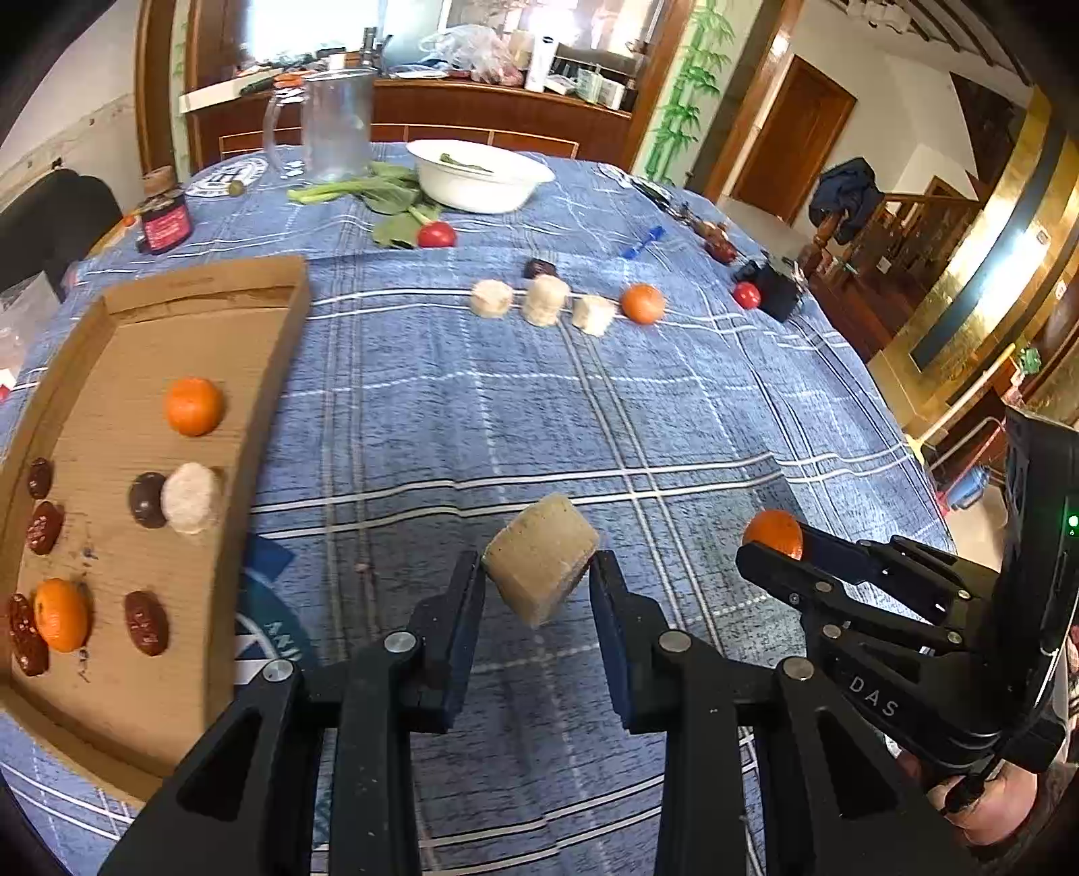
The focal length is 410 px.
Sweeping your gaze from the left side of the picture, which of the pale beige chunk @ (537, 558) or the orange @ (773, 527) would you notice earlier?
the pale beige chunk
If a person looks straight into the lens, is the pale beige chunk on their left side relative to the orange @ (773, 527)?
no
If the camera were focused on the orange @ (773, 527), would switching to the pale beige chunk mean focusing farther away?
no
